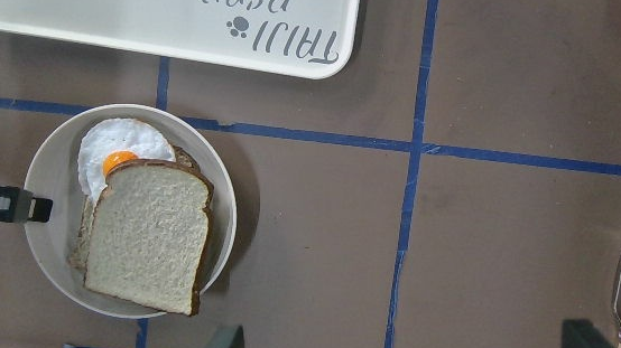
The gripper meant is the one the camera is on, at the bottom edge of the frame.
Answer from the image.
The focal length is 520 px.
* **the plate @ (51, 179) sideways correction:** 0.30m left
